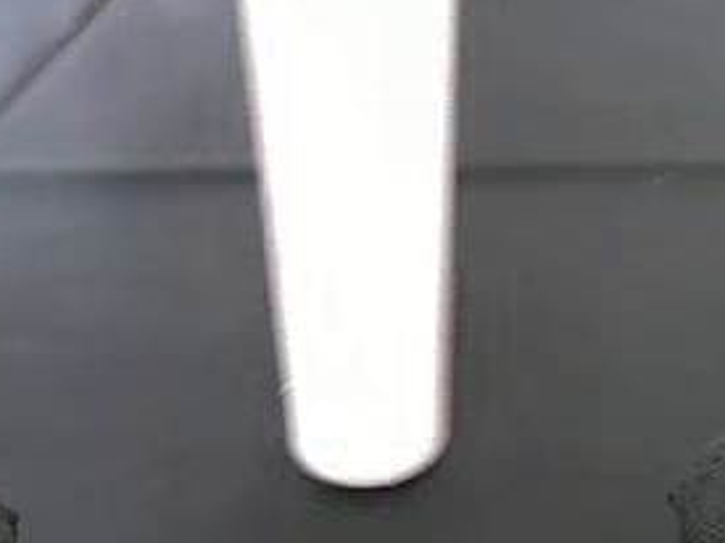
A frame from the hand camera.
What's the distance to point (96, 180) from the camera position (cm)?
39.8 cm
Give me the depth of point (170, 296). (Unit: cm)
32.9 cm
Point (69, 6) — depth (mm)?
580 mm
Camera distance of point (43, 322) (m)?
0.319 m
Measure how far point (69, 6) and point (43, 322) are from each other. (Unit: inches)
12.3 in
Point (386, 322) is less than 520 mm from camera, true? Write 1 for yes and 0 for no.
1
